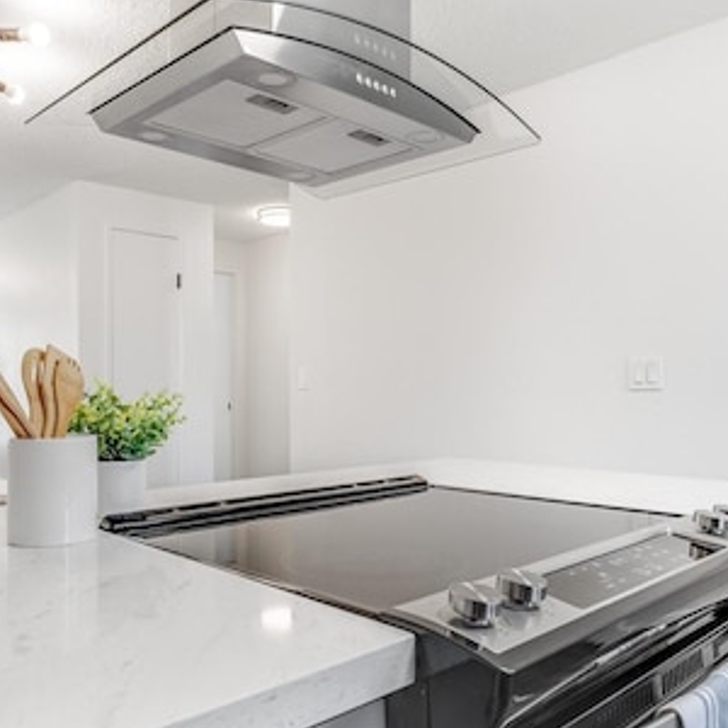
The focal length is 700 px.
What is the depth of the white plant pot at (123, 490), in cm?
113.3
